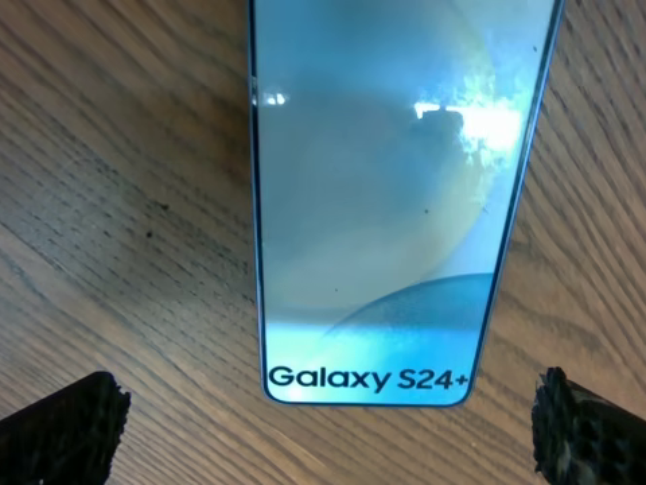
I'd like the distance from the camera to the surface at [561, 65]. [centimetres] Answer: I'd say 11.7 cm.
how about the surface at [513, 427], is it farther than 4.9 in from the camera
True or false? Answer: true
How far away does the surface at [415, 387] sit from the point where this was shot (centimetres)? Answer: Around 15.3 cm.
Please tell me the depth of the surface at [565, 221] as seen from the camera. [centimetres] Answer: Looks like 13.7 cm.
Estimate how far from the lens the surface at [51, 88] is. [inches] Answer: Estimated at 4.7 in.
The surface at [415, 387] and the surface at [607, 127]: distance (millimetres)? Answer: About 103 mm.
